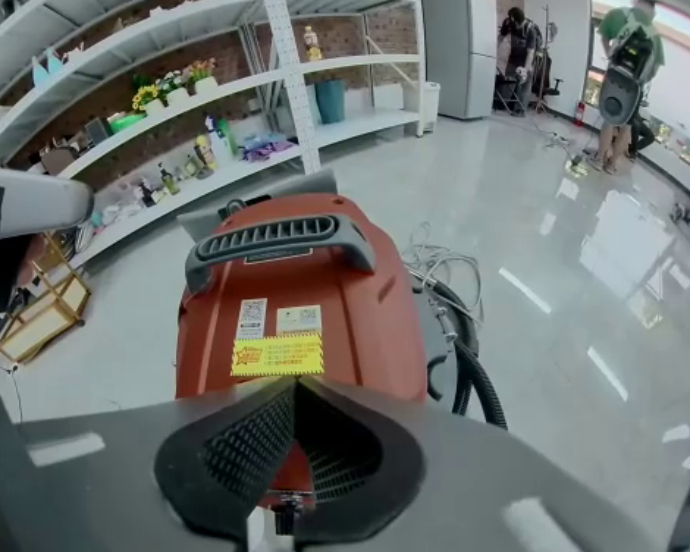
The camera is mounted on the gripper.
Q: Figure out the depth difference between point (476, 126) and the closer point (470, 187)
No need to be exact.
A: around 71 cm
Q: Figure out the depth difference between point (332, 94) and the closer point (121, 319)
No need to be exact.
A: around 55 cm
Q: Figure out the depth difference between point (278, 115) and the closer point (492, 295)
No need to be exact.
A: around 71 cm
